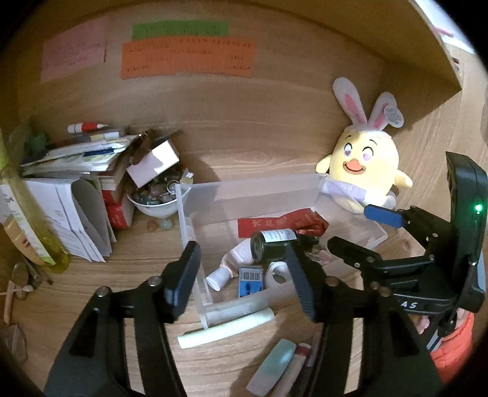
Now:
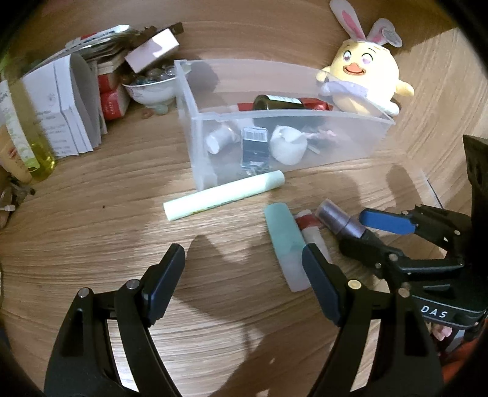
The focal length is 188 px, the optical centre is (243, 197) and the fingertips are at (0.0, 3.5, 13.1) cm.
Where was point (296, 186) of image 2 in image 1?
[286, 316]
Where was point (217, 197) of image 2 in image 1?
[218, 334]
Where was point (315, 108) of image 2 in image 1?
[310, 231]
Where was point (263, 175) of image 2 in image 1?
[257, 313]
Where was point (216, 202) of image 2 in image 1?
[218, 337]
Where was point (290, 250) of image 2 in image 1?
[272, 372]
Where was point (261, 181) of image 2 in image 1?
[255, 318]
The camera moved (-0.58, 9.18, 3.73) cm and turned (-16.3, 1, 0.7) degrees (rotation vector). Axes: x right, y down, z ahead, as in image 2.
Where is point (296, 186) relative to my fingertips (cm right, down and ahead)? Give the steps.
Same point in image 1: (286, 316)
Lens distortion: too large to triangulate
Depth ≈ 18.2 cm
Right of the camera ≈ 5.3 cm
Down from the camera ≈ -1.1 cm
From the fingertips = (right, down, depth) - fingertips = (5.3, -1.1, 18.2) - (0.0, 3.5, 13.1) = (5.3, -4.6, 5.1) cm
Between the fingers? no
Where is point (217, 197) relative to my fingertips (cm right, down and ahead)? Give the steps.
Same point in image 1: (218, 334)
Lens distortion: too large to triangulate
Depth ≈ 14.8 cm
Right of the camera = (x - centre x) × depth / focal length = (217 - 243) × 14.8 / 188 = -2.0 cm
Down from the camera = (y - centre y) × depth / focal length = (197 - 197) × 14.8 / 188 = 0.0 cm
From the fingertips = (right, down, depth) - fingertips = (-2.0, 0.0, 14.8) - (0.0, 3.5, 13.1) = (-2.0, -3.5, 1.7) cm
Between the fingers? no
